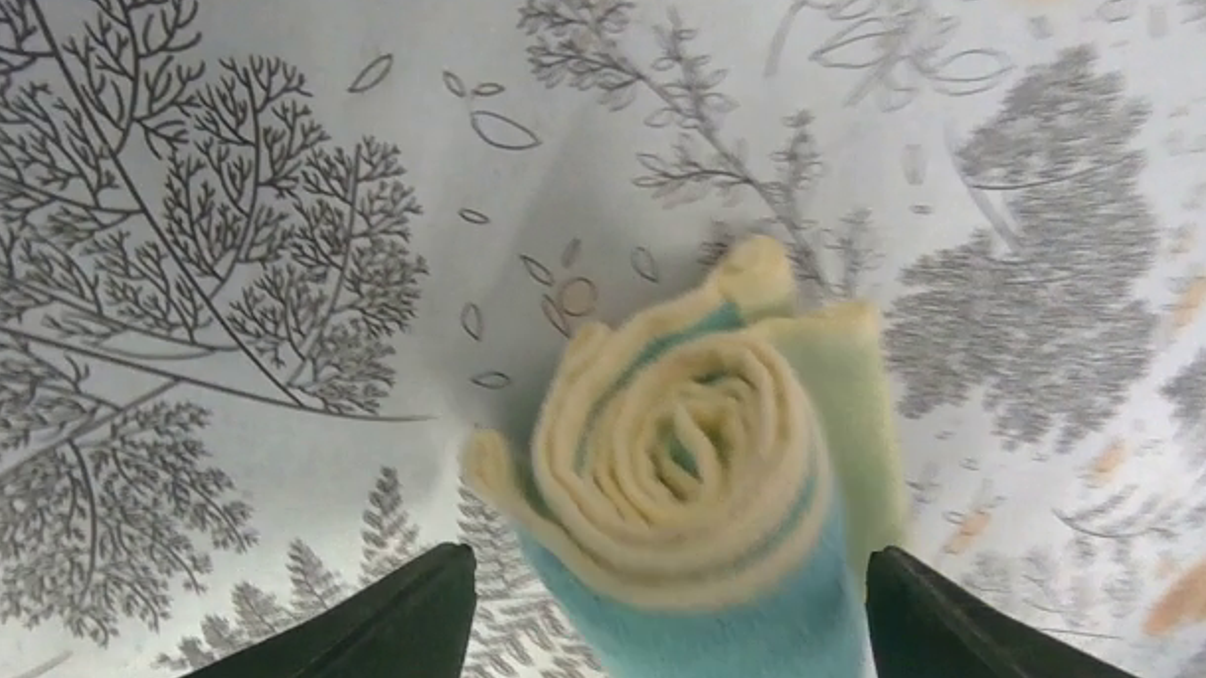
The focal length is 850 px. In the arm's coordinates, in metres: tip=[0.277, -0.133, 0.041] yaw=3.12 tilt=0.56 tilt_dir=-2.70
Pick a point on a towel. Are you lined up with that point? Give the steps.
Towel: at (700, 499)
Spot straight below the gripper: (669, 564)
Error right in the image ≈ 0.004 m
Error up in the image ≈ 0.016 m
Image right, in the arm's axes = (cos(yaw), sin(yaw)) = (cos(3.12), sin(3.12)) = (-1.000, 0.022)
Image up, in the arm's axes = (-sin(yaw), cos(yaw)) = (-0.022, -1.000)
Move = error right × image right + error up × image up = 0.004 × (-1.000, 0.022) + 0.016 × (-0.022, -1.000) = (-0.004, -0.016) m
Goal = tip + move = (0.277, -0.133) + (-0.004, -0.016) = (0.273, -0.149) m
Distance to move = √((-0.004)² + (-0.016)²) = 0.016 m
Lined up (within 0.02 m)? 0.016 < 0.02, so yes
